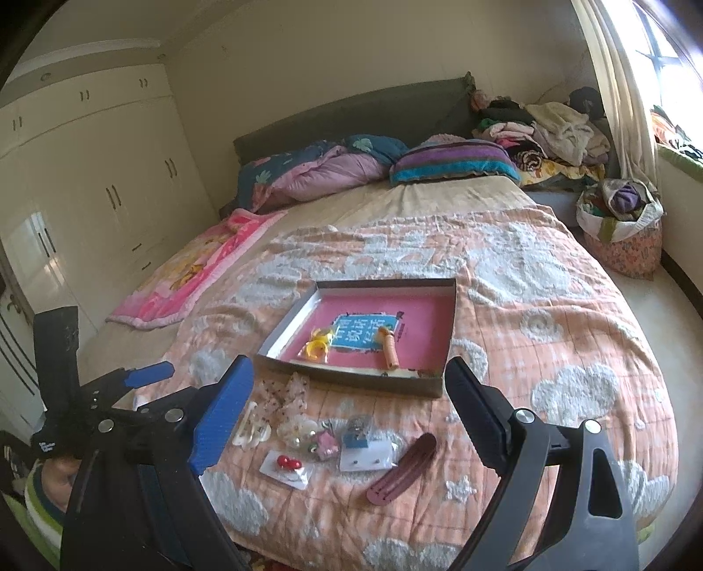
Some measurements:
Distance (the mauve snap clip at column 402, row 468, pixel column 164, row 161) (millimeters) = 3119
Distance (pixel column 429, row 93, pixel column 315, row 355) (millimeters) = 2079
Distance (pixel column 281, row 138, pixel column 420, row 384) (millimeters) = 2393
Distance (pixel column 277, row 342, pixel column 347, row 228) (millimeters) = 544
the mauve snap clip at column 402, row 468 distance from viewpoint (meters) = 0.252
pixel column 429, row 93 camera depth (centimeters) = 159.2
